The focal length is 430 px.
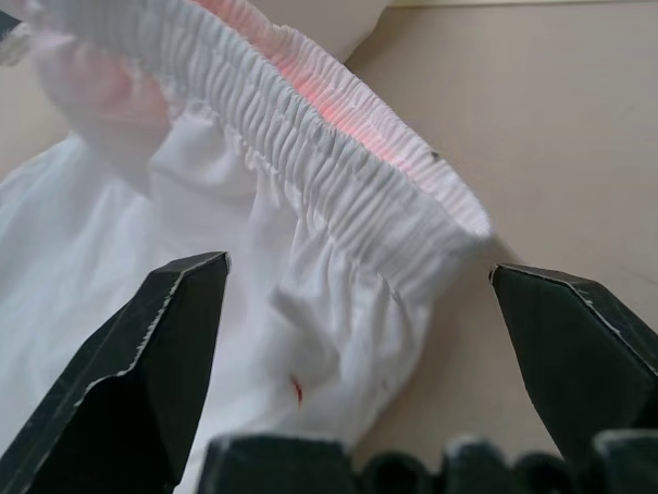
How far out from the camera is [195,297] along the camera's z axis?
0.075m

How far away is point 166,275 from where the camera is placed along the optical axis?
2.90 inches

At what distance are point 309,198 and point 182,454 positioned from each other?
2.32 inches

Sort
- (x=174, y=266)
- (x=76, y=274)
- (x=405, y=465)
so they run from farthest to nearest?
(x=76, y=274)
(x=174, y=266)
(x=405, y=465)

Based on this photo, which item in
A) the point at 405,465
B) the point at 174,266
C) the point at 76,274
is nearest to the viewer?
the point at 405,465

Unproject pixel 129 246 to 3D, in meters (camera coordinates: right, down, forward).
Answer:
(-0.093, 0.000, 0.200)

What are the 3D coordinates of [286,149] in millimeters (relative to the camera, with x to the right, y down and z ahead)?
(-10, -23, 102)

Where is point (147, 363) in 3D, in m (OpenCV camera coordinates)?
(-0.025, 0.016, 0.058)

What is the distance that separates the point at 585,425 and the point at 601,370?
10 mm

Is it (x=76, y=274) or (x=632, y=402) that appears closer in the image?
(x=632, y=402)

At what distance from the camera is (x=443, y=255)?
0.094m

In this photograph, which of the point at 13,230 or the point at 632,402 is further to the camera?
the point at 13,230

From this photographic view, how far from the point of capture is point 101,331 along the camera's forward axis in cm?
6.3

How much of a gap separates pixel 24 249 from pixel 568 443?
0.822 feet

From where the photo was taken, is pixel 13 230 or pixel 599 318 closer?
pixel 599 318

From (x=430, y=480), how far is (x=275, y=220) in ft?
0.238

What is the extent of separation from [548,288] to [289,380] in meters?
0.064

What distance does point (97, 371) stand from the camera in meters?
0.057

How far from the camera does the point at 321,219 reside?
0.102 m

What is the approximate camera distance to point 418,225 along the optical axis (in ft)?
0.304

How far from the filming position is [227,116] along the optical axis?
0.380 ft

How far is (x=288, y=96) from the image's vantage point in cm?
9.7
